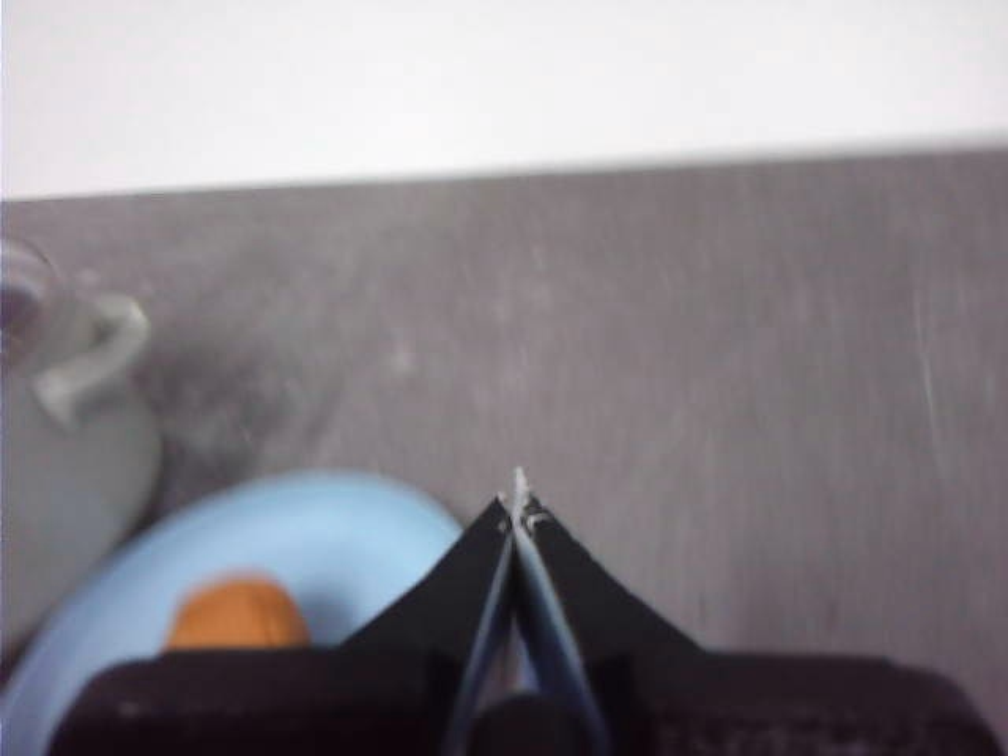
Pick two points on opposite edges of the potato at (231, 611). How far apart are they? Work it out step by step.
Physical size ≈ 4.6 cm
Endpoints: (177, 613), (298, 609)
Size in the image = √((298 - 177)² + (613 - 609)²) = 121 px
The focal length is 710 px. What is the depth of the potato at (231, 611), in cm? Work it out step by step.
Depth = focal length × physical size / size in the image = 710 × 4.6 / 121 = 27.0 cm
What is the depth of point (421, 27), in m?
0.673
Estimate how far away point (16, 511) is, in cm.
29.6
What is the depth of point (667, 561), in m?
0.336
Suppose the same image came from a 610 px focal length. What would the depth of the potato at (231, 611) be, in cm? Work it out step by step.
Depth = focal length × physical size / size in the image = 610 × 4.6 / 121 = 23.2 cm
